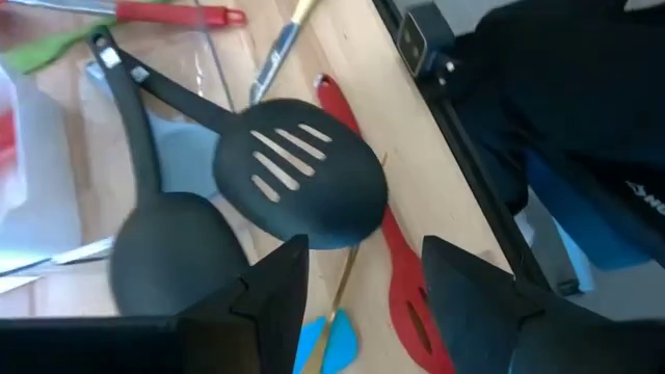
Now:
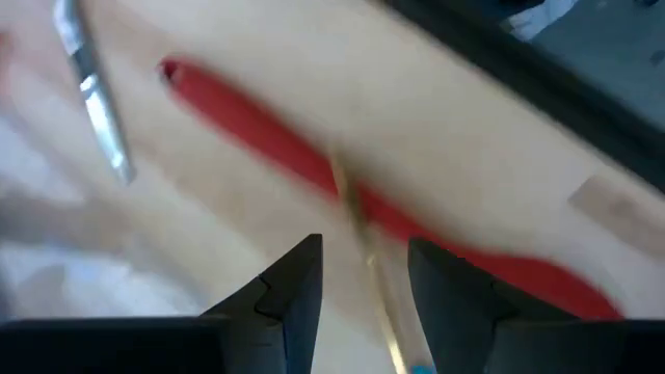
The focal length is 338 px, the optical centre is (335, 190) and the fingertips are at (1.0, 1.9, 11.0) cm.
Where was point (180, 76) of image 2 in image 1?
[327, 84]
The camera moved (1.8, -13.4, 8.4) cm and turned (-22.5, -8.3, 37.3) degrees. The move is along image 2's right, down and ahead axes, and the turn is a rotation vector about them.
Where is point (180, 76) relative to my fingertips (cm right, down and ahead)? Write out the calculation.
Same point in image 1: (327, 84)
Lens distortion: small
With the camera's turn undone = (327, 84) rotated by (22.5, 8.3, -37.3) degrees = (252, -61)
Disparity in y = -61 - 76 = -137 px
Pixels from centre = -61 - 190 = -251 px
Depth = (focal length * move down - pixels from centre * move ahead) / disparity = (338 * (-13.4) - (-251) * 8.4) / (-137) = (-4529.2 - (-2108.4)) / (-137) = -2420.8 / (-137) = 17.7 cm
Right of the camera = (x - centre x) * depth / focal length = (180 - 335) * 17.7 / 338 = -8.1 cm
Down from the camera = (y - centre y) * depth / focal length = (76 - 190) * 17.7 / 338 = -6.0 cm
From the fingertips = (right, down, depth) - fingertips = (-8.1, -6.0, 17.7) - (1.0, 1.9, 11.0) = (-9.1, -7.9, 6.7) cm
Between the fingers? no
